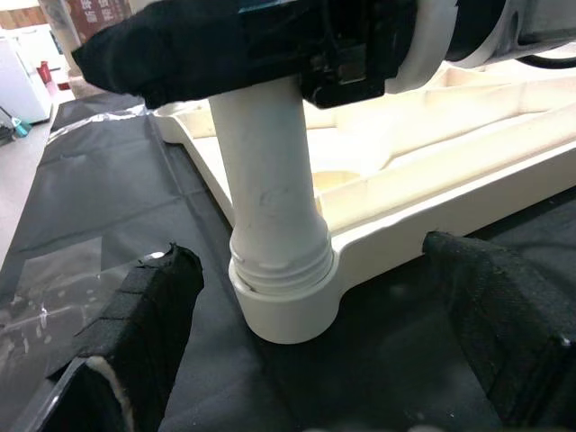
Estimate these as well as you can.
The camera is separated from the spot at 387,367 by 17.6cm.
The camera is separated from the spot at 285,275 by 16.1cm.
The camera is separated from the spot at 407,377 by 17.1cm.
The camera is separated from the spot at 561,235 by 22.9cm.
